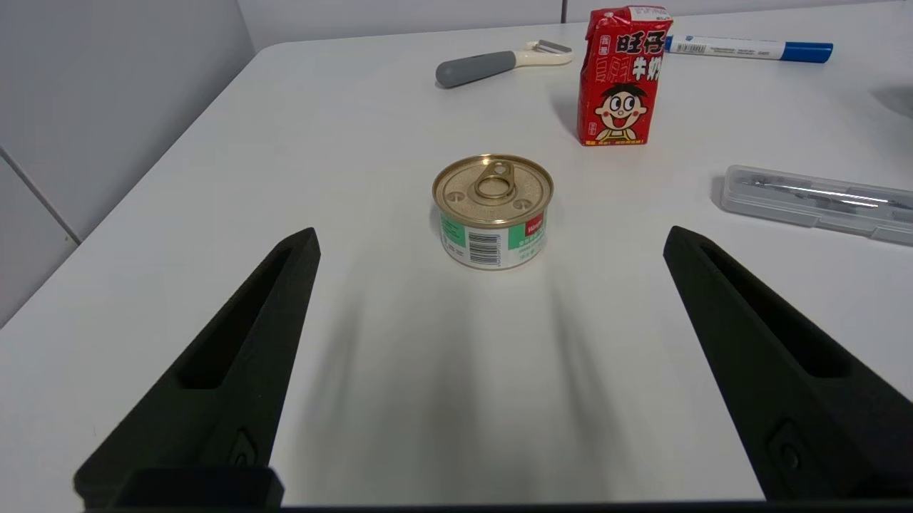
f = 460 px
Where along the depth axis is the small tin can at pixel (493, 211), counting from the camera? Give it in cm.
Around 24.0 centimetres
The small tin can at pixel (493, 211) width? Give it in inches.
Around 2.3 inches
